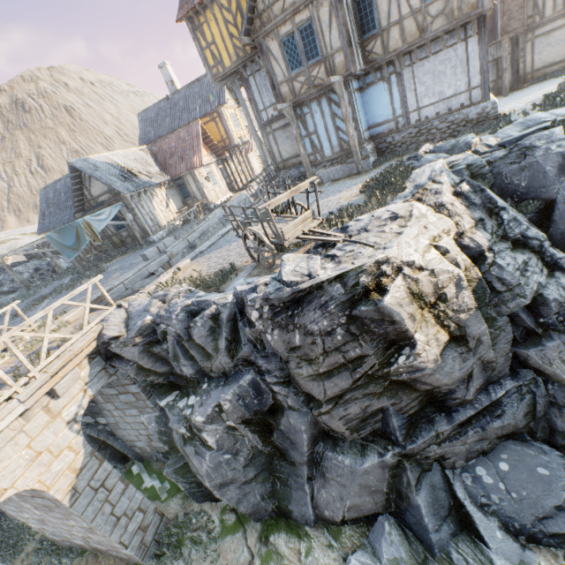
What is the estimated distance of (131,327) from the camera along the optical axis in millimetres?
7582

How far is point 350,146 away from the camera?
45.1ft

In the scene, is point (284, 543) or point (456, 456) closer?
point (456, 456)

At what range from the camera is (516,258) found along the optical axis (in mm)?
6359

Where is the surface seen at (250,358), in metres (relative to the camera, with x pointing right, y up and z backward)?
(-0.76, -1.81, -6.70)

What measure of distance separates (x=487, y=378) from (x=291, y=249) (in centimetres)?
584

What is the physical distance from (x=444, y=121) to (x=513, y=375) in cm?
1126

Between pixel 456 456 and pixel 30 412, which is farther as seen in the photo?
pixel 456 456

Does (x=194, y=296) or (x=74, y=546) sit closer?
(x=194, y=296)

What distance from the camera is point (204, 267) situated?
9789 mm

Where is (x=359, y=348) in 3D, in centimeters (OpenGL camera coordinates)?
(156, -133, -572)

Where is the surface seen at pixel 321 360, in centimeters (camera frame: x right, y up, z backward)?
(80, -159, -575)

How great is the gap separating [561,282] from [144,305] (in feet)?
34.4

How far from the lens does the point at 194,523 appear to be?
28.7ft

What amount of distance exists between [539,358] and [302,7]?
1474cm

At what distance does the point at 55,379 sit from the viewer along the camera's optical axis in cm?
671

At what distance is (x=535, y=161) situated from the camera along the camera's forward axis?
297 inches

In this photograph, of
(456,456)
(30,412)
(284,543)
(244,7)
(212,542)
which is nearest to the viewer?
(30,412)

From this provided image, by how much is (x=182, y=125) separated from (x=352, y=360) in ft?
87.9

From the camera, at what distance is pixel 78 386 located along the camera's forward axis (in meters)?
7.39

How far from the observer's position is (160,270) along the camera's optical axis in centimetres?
1409

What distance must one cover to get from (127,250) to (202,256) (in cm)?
1224

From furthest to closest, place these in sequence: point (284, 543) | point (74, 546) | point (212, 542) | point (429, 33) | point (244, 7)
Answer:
point (244, 7), point (429, 33), point (74, 546), point (212, 542), point (284, 543)
